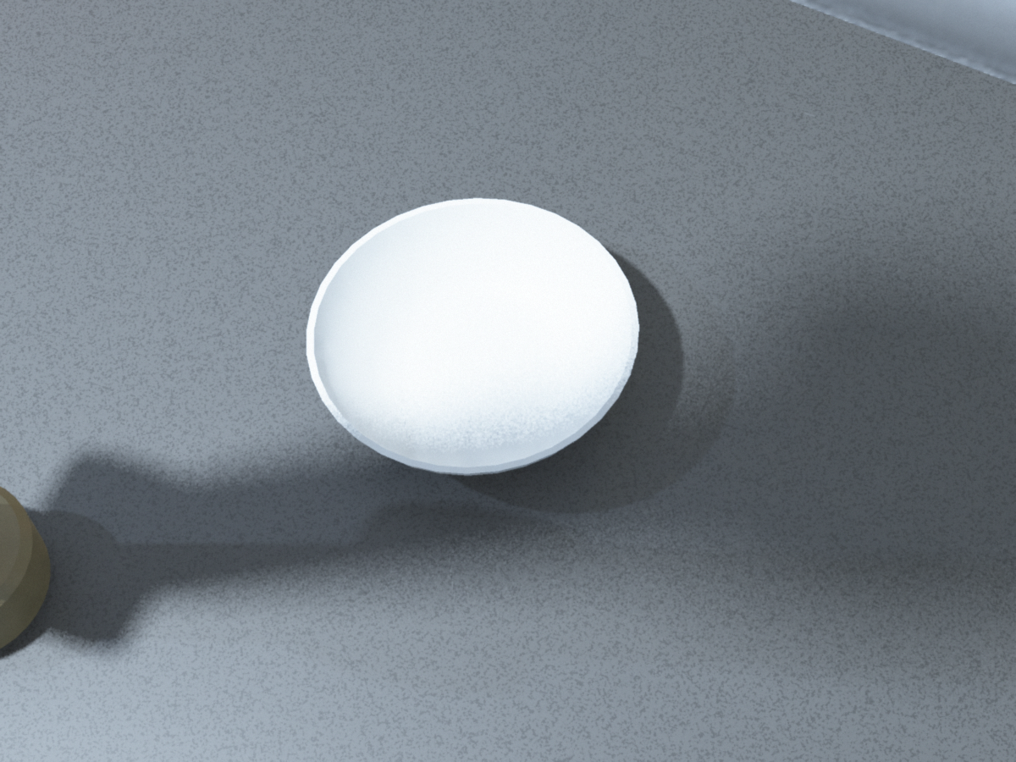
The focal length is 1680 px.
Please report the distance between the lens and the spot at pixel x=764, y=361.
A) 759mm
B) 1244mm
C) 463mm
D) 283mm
A) 759mm
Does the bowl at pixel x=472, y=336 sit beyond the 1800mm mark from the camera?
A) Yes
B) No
B) No
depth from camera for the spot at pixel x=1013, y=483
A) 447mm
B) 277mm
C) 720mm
C) 720mm
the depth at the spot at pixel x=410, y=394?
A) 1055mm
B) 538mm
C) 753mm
C) 753mm
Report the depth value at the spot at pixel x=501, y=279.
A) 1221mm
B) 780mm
B) 780mm
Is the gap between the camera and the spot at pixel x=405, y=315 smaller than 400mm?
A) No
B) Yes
A) No
